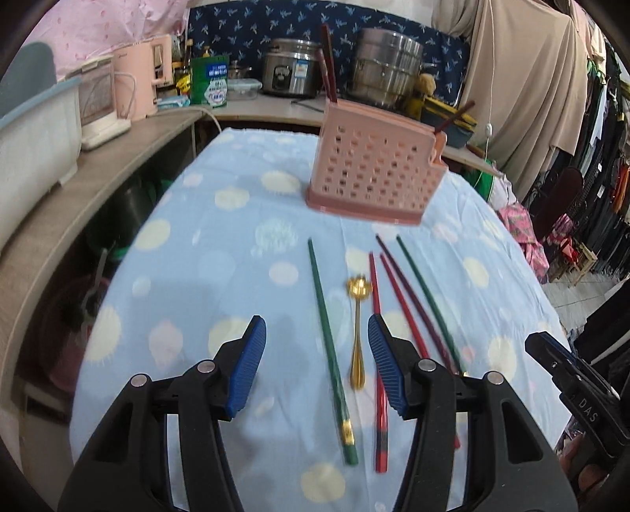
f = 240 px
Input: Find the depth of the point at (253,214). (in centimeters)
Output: 30.0 cm
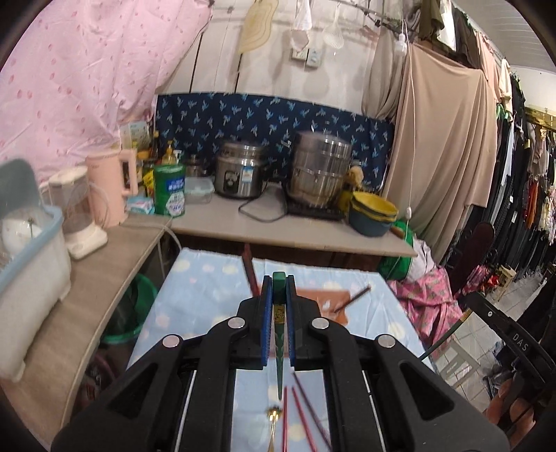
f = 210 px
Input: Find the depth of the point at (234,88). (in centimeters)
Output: 106.9 cm
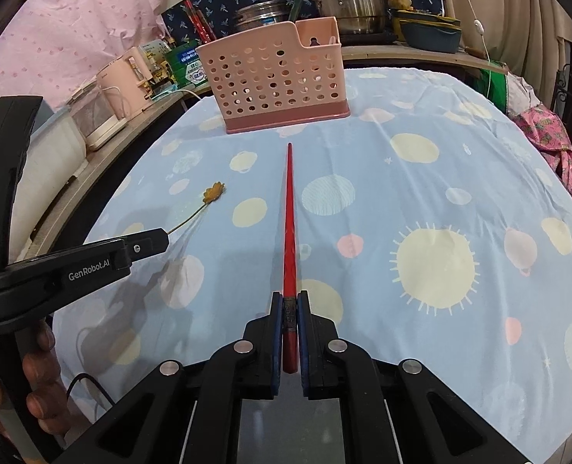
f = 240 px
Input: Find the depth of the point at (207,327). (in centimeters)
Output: 15.1 cm
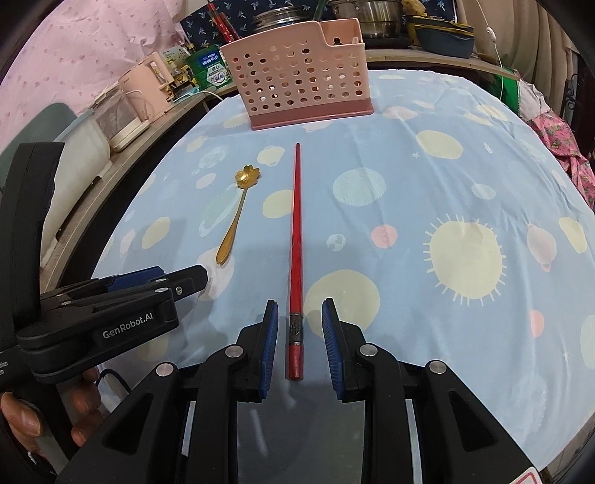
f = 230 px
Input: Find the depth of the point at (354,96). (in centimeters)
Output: 25.4 cm
